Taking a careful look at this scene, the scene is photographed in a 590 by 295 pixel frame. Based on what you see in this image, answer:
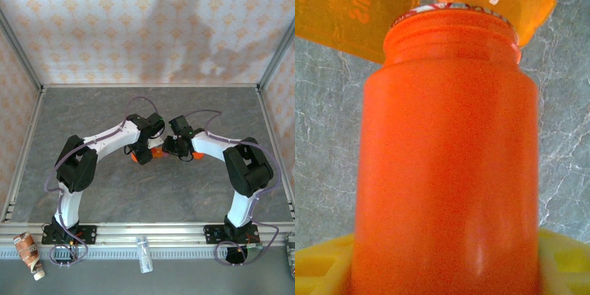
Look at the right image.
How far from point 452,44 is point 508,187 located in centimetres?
4.1

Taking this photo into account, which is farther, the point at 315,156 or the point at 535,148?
the point at 315,156

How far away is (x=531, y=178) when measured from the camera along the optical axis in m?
0.068

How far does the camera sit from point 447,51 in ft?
0.214

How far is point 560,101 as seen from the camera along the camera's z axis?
11.6 centimetres

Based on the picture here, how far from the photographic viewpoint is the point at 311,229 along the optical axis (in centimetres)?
17.5

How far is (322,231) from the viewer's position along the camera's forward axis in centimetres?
17.5

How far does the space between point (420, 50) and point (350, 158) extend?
9.9 centimetres

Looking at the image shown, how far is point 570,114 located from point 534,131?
61 millimetres

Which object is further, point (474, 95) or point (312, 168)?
point (312, 168)

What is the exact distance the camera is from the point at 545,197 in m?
0.139

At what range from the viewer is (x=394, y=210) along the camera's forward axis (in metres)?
0.061

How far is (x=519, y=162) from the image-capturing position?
65mm

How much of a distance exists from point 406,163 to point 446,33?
36 mm

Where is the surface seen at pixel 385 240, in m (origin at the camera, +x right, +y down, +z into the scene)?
(-0.014, 0.023, 0.061)

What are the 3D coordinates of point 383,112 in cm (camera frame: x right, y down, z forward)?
(-1.6, -0.9, 6.5)

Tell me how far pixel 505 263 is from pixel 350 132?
110 mm

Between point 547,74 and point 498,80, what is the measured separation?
6.2 cm

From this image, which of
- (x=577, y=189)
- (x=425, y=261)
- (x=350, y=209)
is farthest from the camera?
(x=350, y=209)

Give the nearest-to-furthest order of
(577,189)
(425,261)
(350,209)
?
(425,261) < (577,189) < (350,209)

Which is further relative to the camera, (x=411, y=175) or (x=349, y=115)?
(x=349, y=115)

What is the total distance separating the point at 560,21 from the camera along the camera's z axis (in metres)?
0.103

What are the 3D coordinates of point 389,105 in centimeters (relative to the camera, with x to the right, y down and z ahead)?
(-1.4, -1.1, 6.4)
